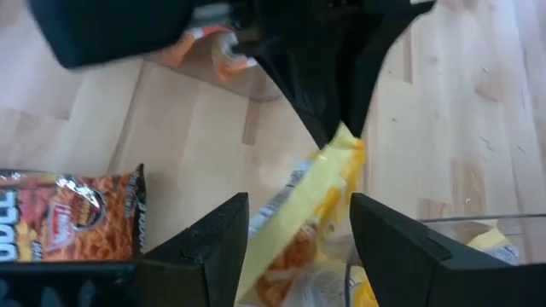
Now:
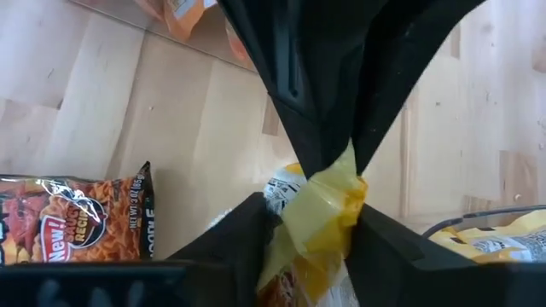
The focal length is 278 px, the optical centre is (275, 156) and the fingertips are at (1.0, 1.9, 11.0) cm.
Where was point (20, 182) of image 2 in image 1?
[33, 175]
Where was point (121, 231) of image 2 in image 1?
[117, 218]
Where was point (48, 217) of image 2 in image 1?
[56, 204]
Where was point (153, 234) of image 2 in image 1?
[143, 225]
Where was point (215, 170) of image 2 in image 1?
[200, 173]
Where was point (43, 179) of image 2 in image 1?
[53, 174]
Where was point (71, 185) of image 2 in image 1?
[77, 178]
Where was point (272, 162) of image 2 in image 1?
[250, 167]
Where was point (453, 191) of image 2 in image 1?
[410, 194]
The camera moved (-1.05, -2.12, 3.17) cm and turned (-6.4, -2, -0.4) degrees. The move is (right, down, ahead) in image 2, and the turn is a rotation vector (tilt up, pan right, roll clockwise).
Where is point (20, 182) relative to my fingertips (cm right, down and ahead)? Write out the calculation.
In image 1: (33, 175)
Lens distortion: small
Without the rotation = (33, 175) rotated by (6.4, 2, 0.4) degrees = (50, 142)
Parallax in y = 142 - 182 = -40 px
Pixels from centre = 142 - 156 = -14 px
Depth = (focal length × move down - pixels from centre × move ahead) / parallax = (278 × (-2.12) - (-14) × 3.17) / (-40) = (-589.36 - (-44.38)) / (-40) = -544.98 / (-40) = 13.6 cm
Right of the camera = (x - centre x) × depth / focal length = (20 - 275) × 13.6 / 278 = -12.5 cm
Down from the camera = (y - centre y) × depth / focal length = (182 - 156) × 13.6 / 278 = 1.3 cm
From the fingertips = (right, down, depth) - fingertips = (-12.5, 1.3, 13.6) - (1.0, 1.9, 11.0) = (-13.5, -0.6, 2.6) cm
Between the fingers? no
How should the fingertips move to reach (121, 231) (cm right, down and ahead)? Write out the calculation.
In image 1: (117, 218)
Lens distortion: small
Without the rotation = (117, 218) rotated by (6.4, 2, 0.4) degrees = (132, 184)
Parallax in y = 184 - 231 = -47 px
Pixels from centre = 184 - 156 = 28 px
Depth = (focal length × move down - pixels from centre × move ahead) / parallax = (278 × (-2.12) - 28 × 3.17) / (-47) = (-589.36 - 88.76) / (-47) = -678.12 / (-47) = 14.4 cm
Right of the camera = (x - centre x) × depth / focal length = (121 - 275) × 14.4 / 278 = -8.0 cm
Down from the camera = (y - centre y) × depth / focal length = (231 - 156) × 14.4 / 278 = 3.9 cm
From the fingertips = (right, down, depth) - fingertips = (-8.0, 3.9, 14.4) - (1.0, 1.9, 11.0) = (-9.0, 2.0, 3.4) cm
Between the fingers? no
